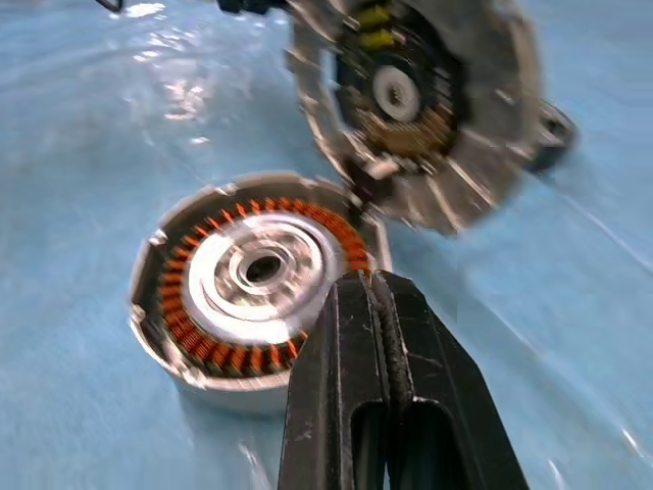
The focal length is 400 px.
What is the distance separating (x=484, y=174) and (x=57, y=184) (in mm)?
229

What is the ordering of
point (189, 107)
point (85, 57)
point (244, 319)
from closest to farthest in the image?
point (244, 319), point (189, 107), point (85, 57)

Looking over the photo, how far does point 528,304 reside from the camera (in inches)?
6.44

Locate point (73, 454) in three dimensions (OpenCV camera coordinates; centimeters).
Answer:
(-8.3, 7.0, 13.5)

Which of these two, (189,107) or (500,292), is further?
(189,107)

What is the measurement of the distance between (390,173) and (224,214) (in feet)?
0.23

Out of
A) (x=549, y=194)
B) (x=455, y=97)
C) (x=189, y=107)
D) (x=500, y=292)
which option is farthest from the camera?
(x=189, y=107)

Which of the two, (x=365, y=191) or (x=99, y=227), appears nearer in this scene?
(x=365, y=191)

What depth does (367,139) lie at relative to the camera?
145 millimetres

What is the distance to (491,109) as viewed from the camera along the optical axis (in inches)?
3.97

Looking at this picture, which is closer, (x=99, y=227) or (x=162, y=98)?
(x=99, y=227)

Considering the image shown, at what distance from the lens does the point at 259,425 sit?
0.14 meters

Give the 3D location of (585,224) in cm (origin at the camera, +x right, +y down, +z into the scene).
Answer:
(12.7, -1.1, 19.1)

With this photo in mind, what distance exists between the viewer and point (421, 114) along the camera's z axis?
0.398 ft

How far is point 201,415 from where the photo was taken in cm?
14.2

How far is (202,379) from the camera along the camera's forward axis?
0.407 feet

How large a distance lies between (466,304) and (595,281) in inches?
2.28

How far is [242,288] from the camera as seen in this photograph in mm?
145

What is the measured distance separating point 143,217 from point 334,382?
0.18 metres

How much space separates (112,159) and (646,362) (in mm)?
279

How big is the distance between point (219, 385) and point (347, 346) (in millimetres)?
69

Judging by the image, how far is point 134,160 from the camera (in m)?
0.24

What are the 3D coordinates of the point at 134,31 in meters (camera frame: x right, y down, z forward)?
(-0.172, -0.200, 0.369)
